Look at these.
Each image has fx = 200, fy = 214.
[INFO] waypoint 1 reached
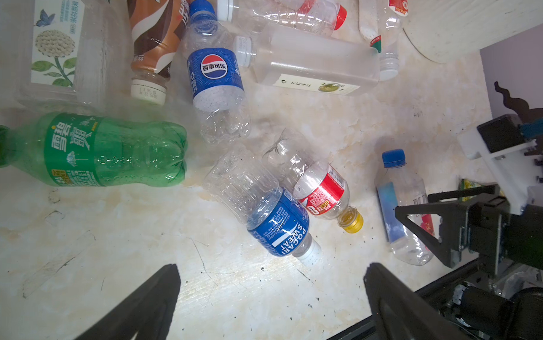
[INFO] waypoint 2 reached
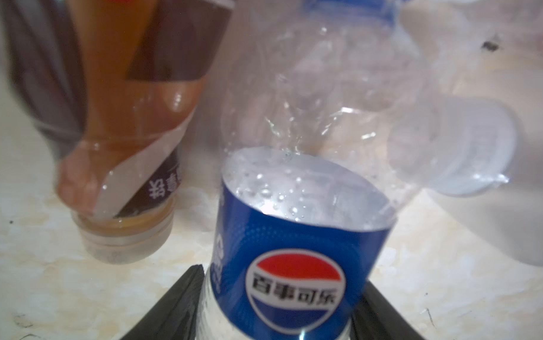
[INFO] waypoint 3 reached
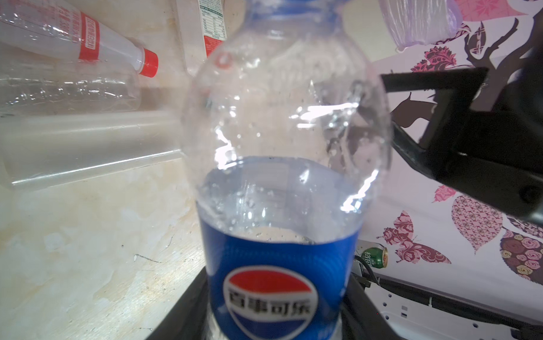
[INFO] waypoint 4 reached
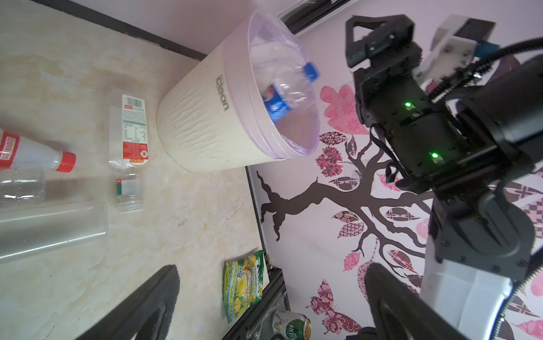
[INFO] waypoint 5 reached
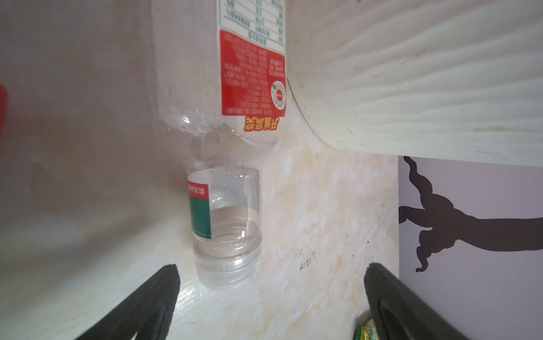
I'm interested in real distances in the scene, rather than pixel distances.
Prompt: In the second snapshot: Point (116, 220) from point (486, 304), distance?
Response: Roughly 27.1 cm

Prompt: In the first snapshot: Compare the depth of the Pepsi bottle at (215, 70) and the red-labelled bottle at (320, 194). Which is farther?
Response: The red-labelled bottle

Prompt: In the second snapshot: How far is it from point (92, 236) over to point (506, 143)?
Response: Roughly 13.2 cm

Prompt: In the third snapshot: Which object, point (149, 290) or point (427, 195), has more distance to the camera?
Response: Point (427, 195)

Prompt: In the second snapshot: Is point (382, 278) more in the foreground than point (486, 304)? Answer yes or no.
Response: Yes

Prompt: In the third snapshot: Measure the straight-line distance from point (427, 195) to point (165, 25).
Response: Roughly 69.3 cm

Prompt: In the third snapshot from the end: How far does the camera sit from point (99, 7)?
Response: Roughly 23.1 cm

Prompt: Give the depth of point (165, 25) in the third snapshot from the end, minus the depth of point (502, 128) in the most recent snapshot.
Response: 18.0 cm

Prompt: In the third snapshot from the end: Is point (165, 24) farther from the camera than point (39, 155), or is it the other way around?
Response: Point (165, 24)

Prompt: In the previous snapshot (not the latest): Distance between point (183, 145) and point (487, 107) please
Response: Roughly 44.8 cm

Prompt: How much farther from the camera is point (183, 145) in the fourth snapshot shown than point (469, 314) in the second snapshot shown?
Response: 24.5 cm

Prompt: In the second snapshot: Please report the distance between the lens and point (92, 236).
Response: Roughly 6.8 cm

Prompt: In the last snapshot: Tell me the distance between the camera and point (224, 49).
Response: Roughly 7.7 cm

